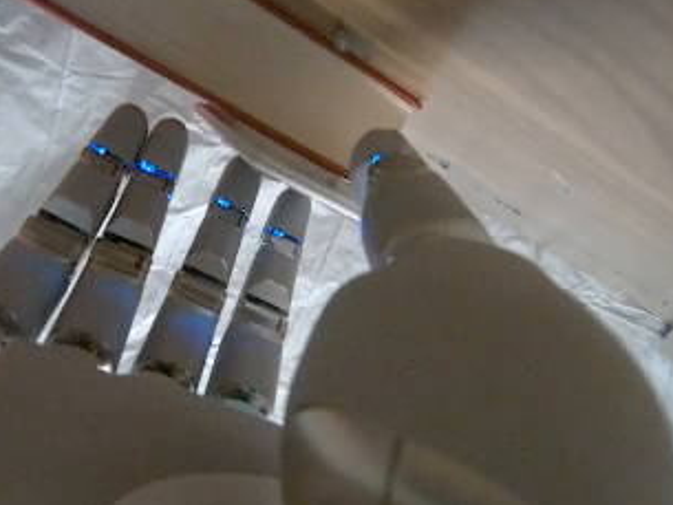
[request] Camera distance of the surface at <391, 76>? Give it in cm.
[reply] 17.0 cm
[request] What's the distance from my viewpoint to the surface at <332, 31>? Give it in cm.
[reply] 15.4 cm
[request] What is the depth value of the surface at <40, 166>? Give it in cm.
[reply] 55.9 cm
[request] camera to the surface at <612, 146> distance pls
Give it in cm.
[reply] 13.4 cm
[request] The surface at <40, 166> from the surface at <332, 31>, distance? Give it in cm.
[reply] 55.3 cm
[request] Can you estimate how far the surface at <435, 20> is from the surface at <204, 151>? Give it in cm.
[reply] 52.6 cm
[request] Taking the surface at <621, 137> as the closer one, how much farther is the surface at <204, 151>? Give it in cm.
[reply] 47.1 cm
